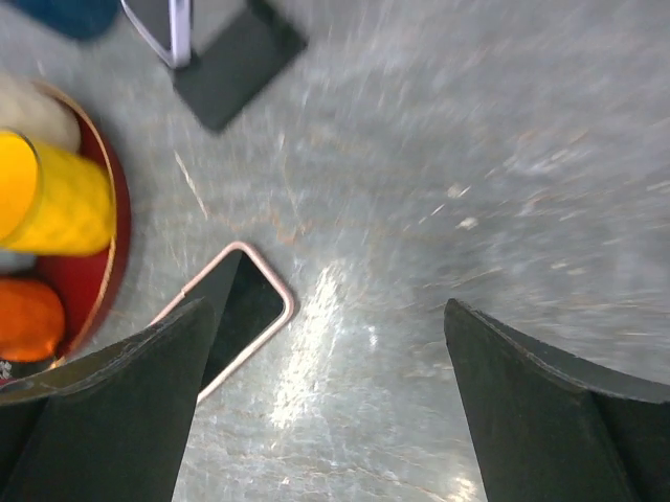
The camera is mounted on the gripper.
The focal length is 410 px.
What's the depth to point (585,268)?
around 26.4 cm
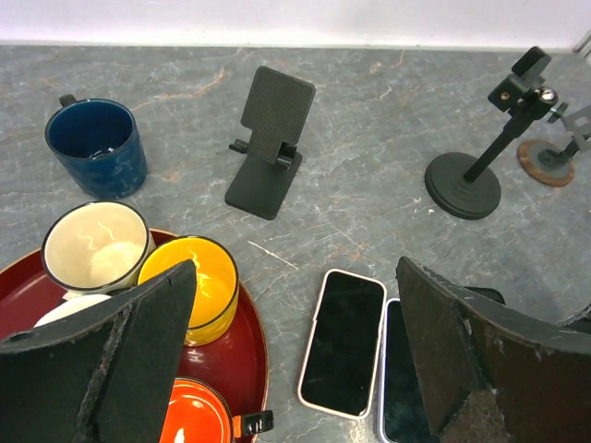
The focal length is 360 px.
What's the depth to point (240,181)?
around 47.1 cm
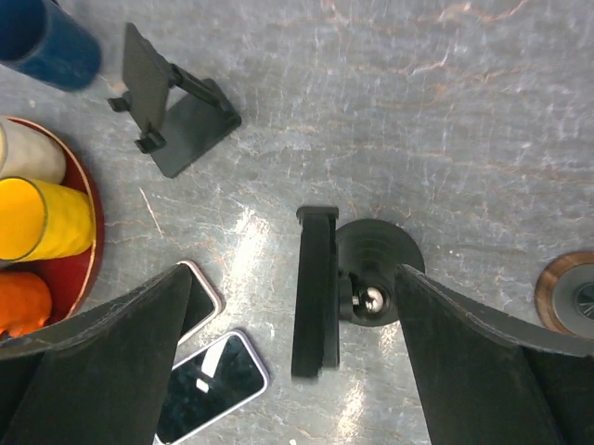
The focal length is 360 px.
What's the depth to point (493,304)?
around 36.4 cm
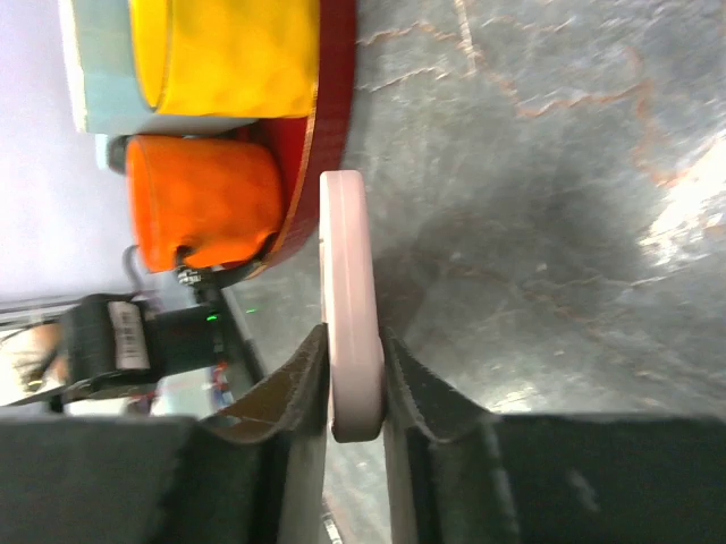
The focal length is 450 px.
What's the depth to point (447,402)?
around 8.3 cm
